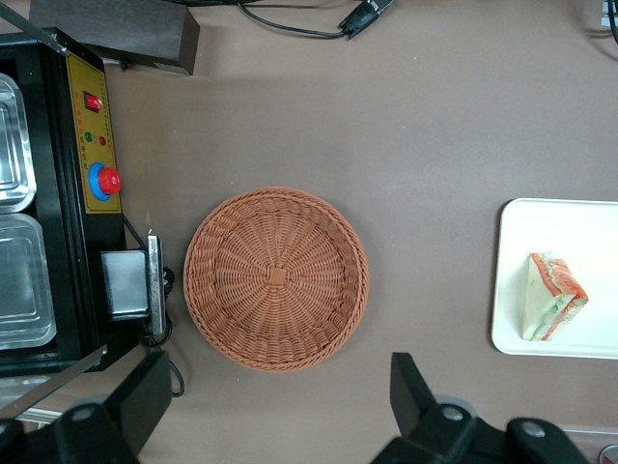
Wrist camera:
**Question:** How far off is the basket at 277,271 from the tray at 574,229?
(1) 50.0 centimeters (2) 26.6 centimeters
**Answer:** 1

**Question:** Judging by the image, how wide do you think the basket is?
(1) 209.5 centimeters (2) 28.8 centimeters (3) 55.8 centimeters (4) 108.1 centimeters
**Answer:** 2

